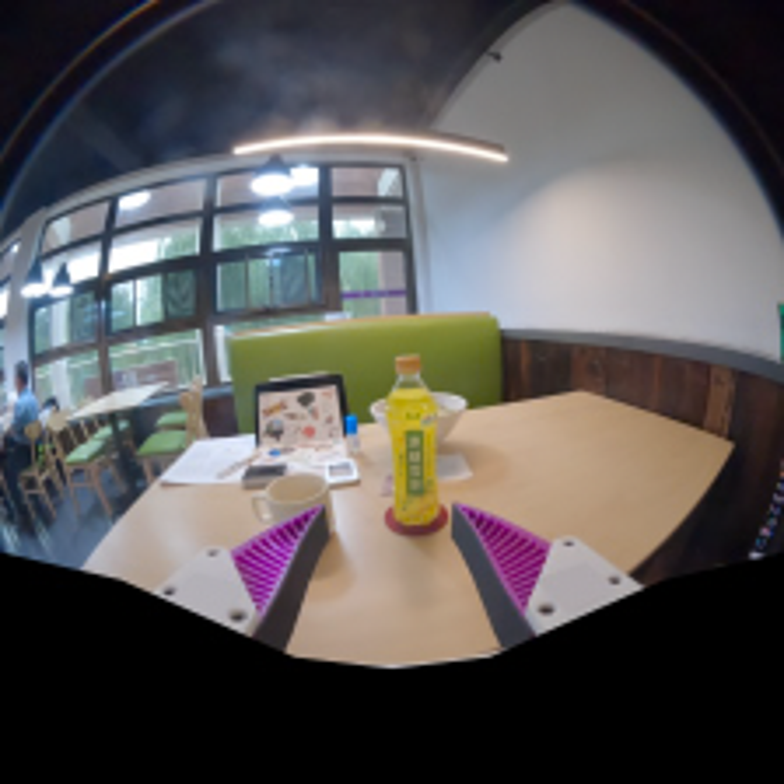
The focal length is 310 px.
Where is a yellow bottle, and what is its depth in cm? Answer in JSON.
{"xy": [414, 446], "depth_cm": 38.1}
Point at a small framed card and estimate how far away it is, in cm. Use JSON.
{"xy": [302, 421], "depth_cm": 79.1}
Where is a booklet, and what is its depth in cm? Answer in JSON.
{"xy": [218, 456], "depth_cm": 69.1}
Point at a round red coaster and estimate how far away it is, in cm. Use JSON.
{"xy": [418, 530], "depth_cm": 39.5}
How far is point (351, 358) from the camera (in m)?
1.418
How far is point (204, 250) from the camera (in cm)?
248.6
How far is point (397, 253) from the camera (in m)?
3.177
